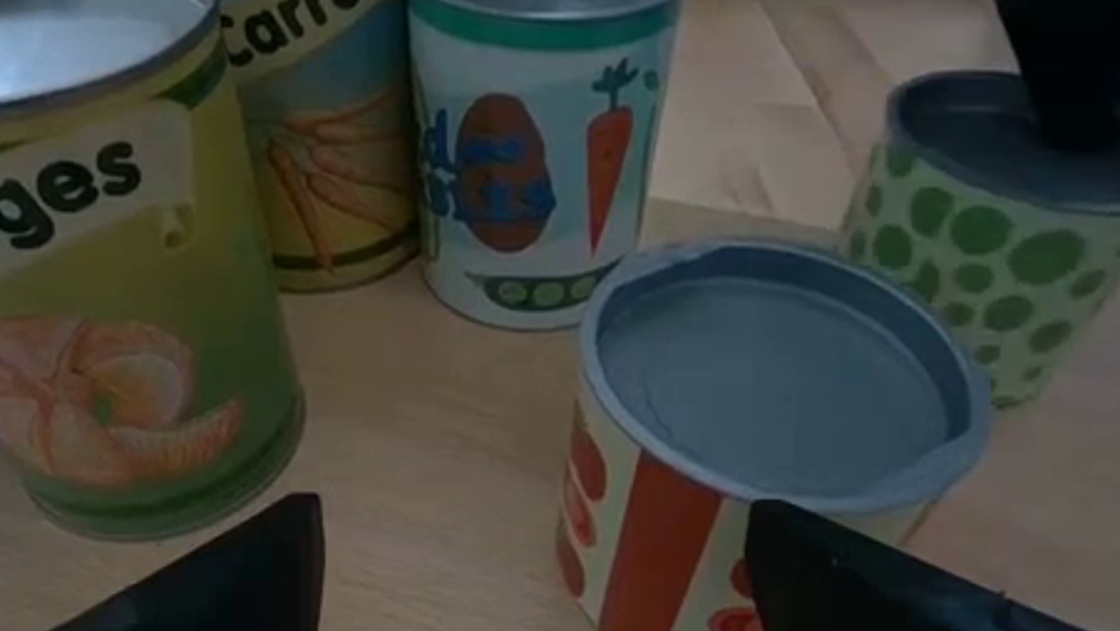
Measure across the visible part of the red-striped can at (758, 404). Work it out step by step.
Actual size ~ 8.1 cm
Opposite edges: (577, 597), (879, 278)
Size in pixels = sqrt((879 - 577)**2 + (597 - 278)**2) = 439 px
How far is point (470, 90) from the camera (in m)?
0.18
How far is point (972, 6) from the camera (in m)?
0.49
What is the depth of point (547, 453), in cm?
19.4
